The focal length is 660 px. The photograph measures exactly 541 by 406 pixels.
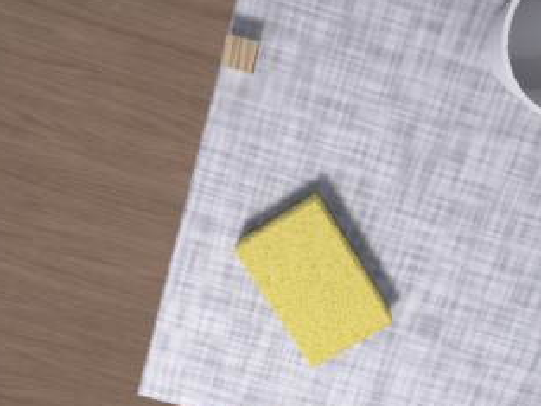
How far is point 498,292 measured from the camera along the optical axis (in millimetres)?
448

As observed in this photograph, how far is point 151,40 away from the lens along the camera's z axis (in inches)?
41.07

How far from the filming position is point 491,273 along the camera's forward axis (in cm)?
44.6

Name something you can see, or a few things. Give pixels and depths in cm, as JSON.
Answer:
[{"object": "block", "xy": [241, 54], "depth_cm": 41.3}, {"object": "sponge", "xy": [313, 279], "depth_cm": 42.9}]

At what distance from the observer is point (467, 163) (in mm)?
434

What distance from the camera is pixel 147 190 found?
1087mm
